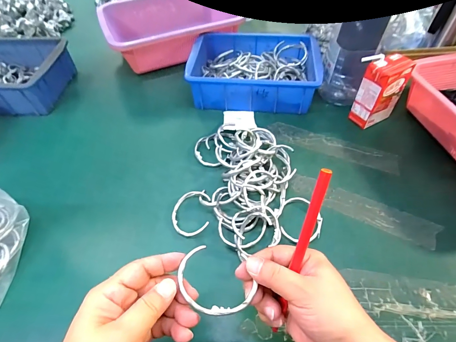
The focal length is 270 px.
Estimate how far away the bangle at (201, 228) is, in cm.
37.7
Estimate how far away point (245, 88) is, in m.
0.503
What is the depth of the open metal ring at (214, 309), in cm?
23.0
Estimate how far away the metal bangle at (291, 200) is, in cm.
37.1
